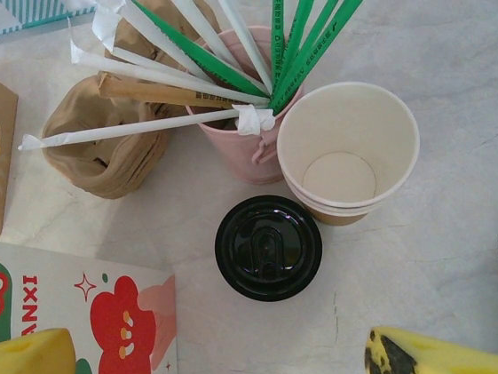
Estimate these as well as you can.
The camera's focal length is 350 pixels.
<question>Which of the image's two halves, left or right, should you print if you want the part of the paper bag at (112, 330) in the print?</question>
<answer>Left.</answer>
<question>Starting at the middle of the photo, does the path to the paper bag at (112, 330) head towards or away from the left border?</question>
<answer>Towards.</answer>
